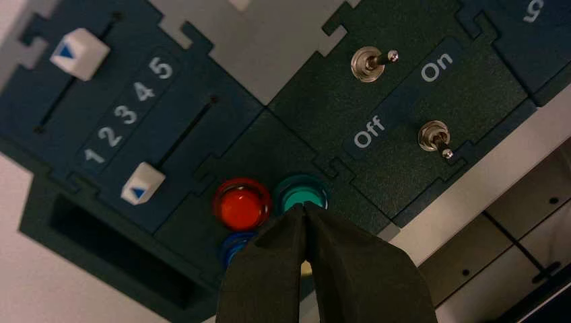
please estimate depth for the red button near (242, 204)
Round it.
I'd estimate 15 centimetres.

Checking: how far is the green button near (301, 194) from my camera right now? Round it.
Its depth is about 16 centimetres.

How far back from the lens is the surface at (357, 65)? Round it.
Somewhere near 14 centimetres.

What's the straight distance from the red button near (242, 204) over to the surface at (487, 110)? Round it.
Approximately 14 centimetres.

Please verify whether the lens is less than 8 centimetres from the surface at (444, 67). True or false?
False.

